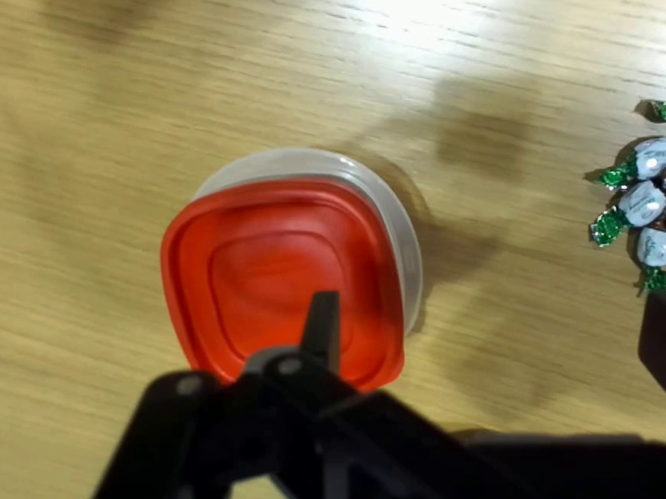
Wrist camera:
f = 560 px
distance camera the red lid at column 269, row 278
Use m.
It's about 0.276 metres away.
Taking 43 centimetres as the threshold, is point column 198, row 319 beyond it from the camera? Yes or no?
No.
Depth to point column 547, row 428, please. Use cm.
I'd estimate 36.2 centimetres.
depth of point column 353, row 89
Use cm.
Around 31.6 centimetres.
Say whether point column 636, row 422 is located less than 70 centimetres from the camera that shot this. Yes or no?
Yes.
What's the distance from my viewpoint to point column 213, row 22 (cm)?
Around 32.1 centimetres.
